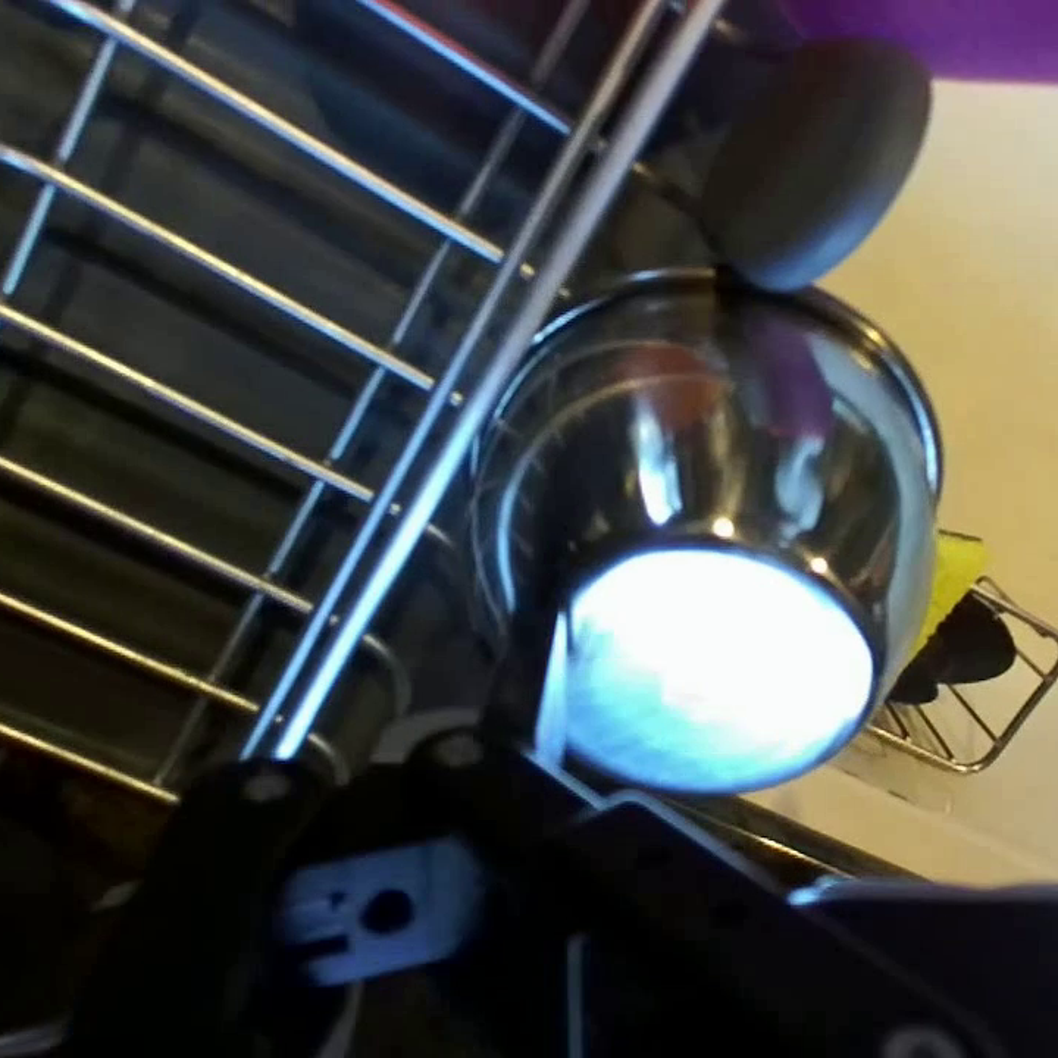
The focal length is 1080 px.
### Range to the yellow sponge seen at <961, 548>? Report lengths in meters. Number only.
0.383

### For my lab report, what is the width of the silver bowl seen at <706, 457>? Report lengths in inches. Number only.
3.0

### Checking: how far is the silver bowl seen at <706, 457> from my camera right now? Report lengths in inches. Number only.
6.3

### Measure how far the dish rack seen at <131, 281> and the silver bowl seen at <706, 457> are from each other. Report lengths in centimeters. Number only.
15.6

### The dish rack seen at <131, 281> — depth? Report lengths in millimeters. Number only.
242

